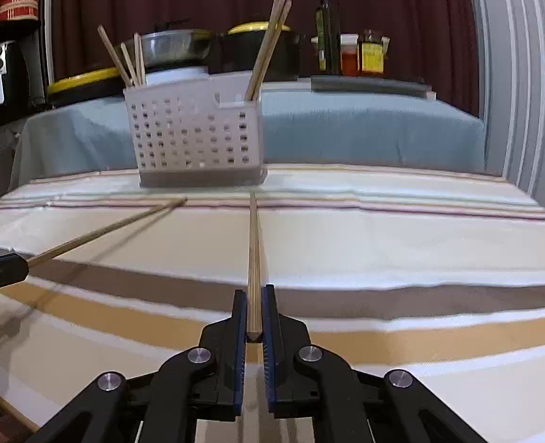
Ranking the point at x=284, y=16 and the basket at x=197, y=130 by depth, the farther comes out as the basket at x=197, y=130.
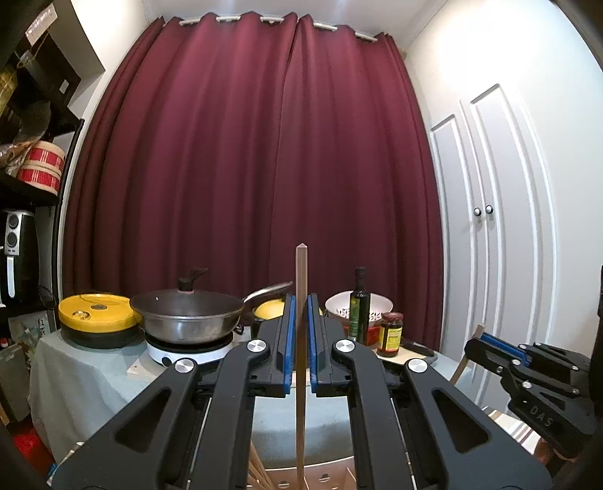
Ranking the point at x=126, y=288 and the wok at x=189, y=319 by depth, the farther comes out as the point at x=126, y=288.
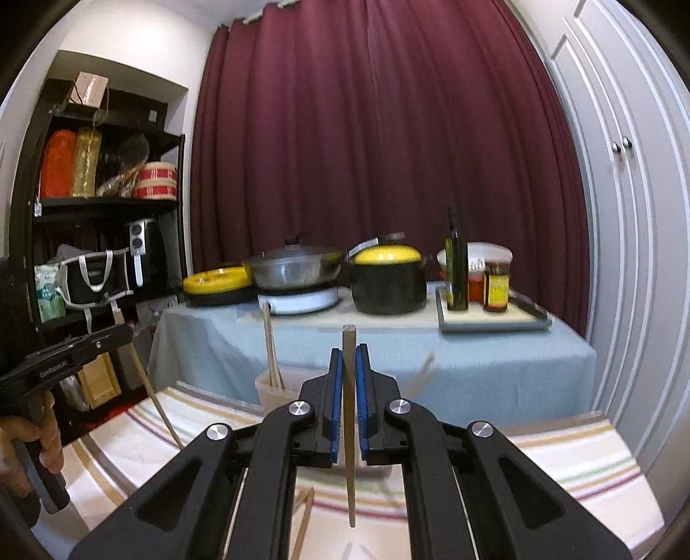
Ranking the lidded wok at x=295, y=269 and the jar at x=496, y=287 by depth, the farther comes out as the lidded wok.
